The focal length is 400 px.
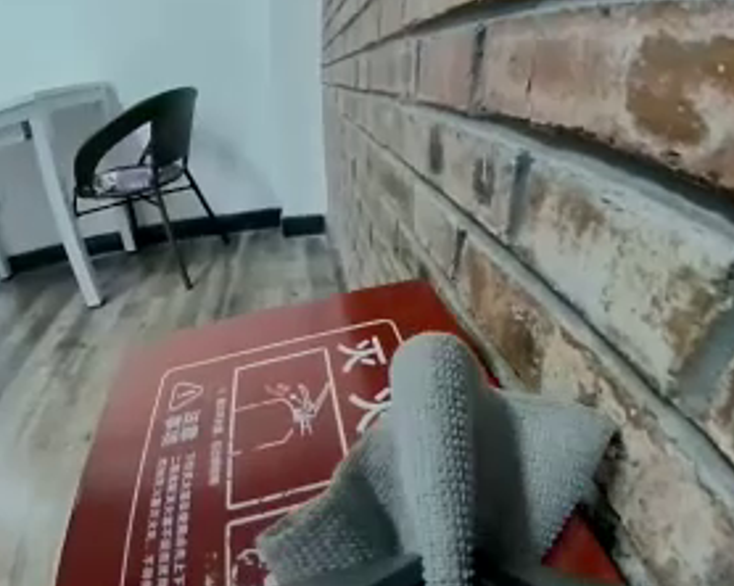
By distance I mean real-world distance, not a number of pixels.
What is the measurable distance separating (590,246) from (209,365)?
18.6 centimetres

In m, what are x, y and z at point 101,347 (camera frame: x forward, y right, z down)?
(1.210, -0.854, 0.144)

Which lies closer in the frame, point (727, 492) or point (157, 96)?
point (727, 492)

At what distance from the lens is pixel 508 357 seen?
0.200m

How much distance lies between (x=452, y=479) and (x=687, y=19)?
5.38 inches

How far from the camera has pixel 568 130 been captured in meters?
0.134

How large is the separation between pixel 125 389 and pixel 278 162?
5.750 ft

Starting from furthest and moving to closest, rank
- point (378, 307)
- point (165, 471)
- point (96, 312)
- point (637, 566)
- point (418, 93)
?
1. point (96, 312)
2. point (418, 93)
3. point (378, 307)
4. point (165, 471)
5. point (637, 566)

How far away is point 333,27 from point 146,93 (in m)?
1.051

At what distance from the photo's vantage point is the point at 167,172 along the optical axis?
1478 millimetres

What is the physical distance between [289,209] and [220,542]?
1.853m

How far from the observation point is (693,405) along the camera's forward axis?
0.083 metres

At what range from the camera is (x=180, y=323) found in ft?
4.248

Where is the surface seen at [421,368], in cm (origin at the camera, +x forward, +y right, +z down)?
(10.9, 1.5, 2.1)

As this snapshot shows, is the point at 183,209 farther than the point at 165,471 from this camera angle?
Yes

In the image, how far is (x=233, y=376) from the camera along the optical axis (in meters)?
0.195

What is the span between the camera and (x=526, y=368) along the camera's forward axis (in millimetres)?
181

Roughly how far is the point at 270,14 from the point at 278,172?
66.0 cm

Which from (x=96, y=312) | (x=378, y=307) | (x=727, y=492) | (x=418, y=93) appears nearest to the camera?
(x=727, y=492)

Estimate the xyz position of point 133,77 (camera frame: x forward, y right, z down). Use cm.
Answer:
(156.7, -99.5, -90.9)

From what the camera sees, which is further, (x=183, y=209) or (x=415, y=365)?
(x=183, y=209)

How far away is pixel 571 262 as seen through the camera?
13.9 cm

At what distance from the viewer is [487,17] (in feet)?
0.615
